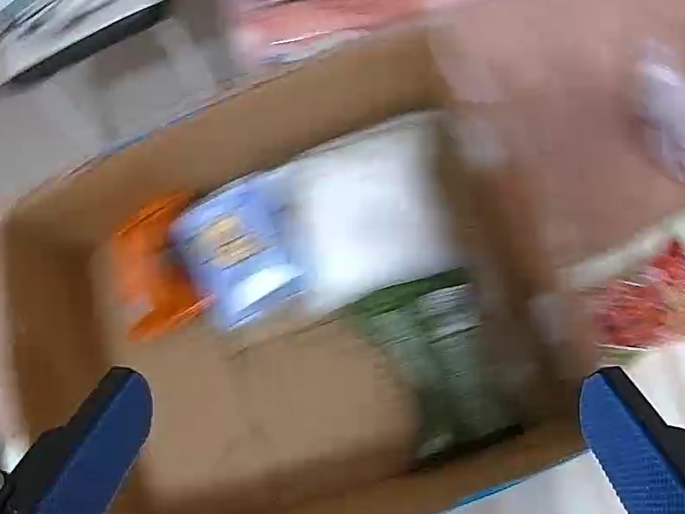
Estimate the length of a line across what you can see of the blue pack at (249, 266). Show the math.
True span: about 10.0 cm
Edge pixels: (220, 189), (268, 315)
Apparent span = sqrt((268 - 220)^2 + (315 - 189)^2) = 135 px
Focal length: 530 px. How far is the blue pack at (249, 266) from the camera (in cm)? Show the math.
Distance = focal length * true span / apparent span = 530 * 10.0 / 135 = 39.3 cm
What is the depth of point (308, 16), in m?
0.935
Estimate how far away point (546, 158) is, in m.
0.396
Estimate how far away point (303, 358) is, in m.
0.376
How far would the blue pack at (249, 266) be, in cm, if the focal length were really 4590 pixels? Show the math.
Distance = focal length * true span / apparent span = 4590 * 10.0 / 135 = 340.0 cm
